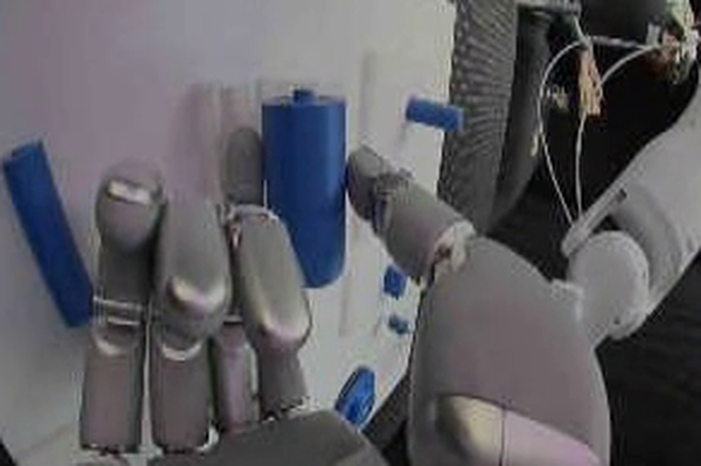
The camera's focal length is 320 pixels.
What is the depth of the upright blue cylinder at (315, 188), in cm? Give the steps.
Physical size ≈ 3.2 cm
Opposite edges: (265, 188), (344, 188)
Size in the image = 344 - 265 = 79 px
Depth = focal length × physical size / size in the image = 320 × 3.2 / 79 = 13.0 cm
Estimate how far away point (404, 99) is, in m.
0.234
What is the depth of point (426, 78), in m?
0.255
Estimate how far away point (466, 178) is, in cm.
42.8
